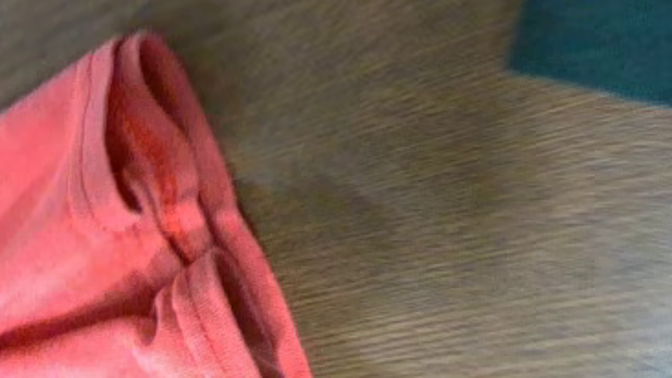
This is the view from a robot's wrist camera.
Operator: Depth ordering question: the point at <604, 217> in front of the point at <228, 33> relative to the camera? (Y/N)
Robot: Y.
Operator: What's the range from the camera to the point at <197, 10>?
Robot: 162 mm.
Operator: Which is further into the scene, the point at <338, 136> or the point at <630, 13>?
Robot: The point at <338, 136>.
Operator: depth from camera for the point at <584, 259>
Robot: 137 mm.
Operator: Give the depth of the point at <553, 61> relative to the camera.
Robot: 131 mm.
